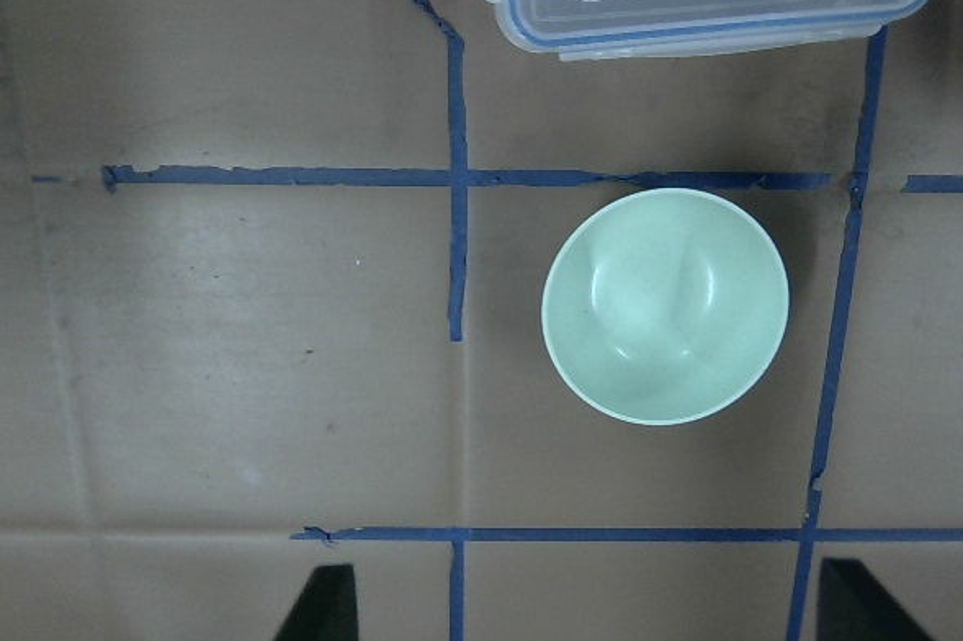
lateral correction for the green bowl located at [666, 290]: Right.
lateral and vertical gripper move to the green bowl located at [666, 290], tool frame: Right: 7.2cm / up: 3.9cm.
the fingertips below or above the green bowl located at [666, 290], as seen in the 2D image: Below.
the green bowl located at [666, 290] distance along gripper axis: 30.8cm.
